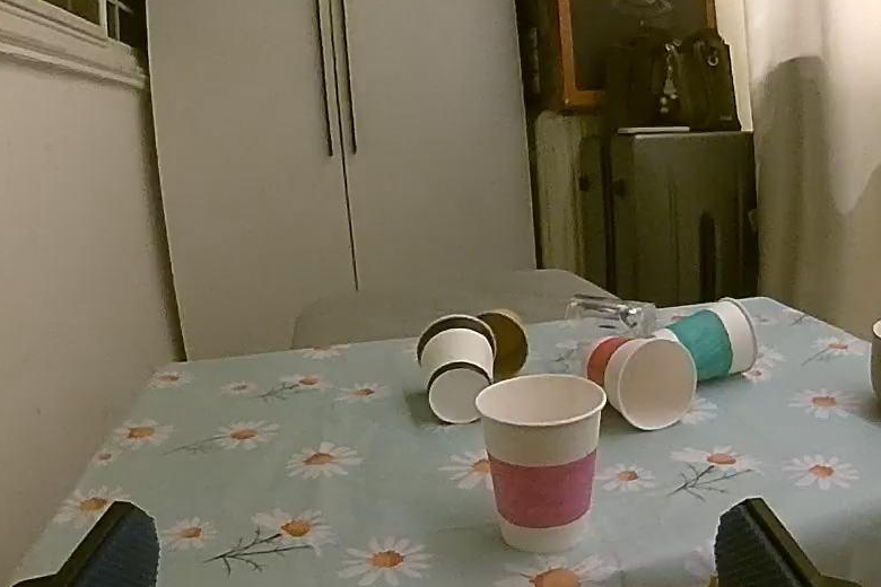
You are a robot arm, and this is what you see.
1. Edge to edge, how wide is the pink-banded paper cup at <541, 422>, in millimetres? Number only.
60
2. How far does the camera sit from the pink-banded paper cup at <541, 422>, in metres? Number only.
0.36
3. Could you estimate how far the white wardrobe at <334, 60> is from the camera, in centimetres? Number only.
174
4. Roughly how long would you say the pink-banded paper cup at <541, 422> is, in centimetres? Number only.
11
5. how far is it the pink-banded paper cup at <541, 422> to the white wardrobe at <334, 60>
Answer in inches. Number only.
63
